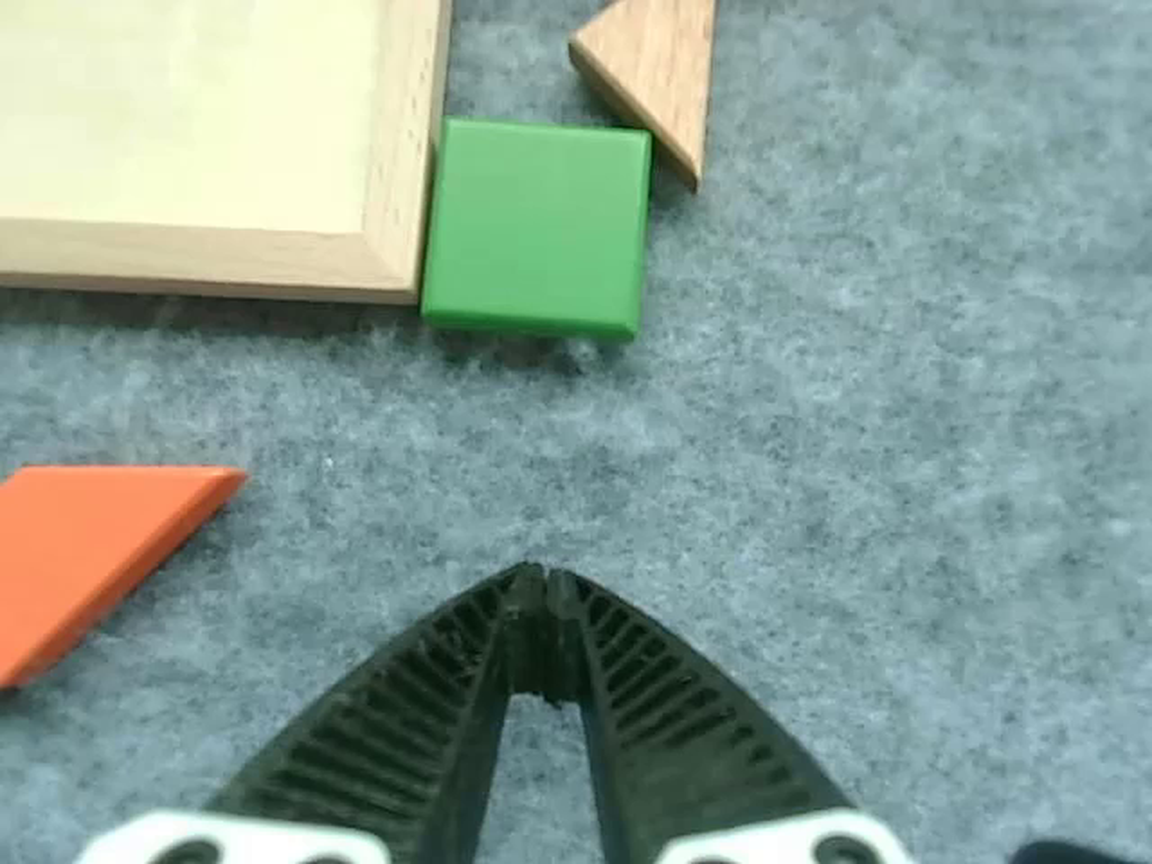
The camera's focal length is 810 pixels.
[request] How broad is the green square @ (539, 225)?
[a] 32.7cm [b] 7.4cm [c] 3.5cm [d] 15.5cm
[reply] c
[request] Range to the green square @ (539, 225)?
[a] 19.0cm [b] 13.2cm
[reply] b
